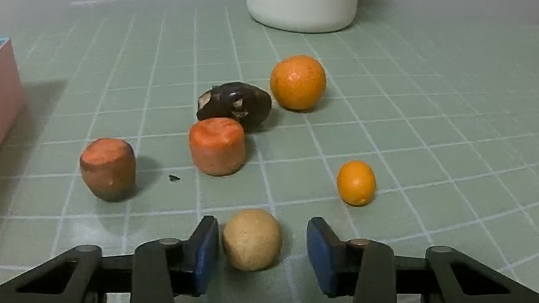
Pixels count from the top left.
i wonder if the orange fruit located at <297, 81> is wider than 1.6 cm yes
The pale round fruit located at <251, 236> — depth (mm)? 142 mm
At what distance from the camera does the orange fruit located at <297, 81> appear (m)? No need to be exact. 0.23 m
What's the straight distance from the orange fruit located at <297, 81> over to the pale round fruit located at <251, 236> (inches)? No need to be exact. 5 in
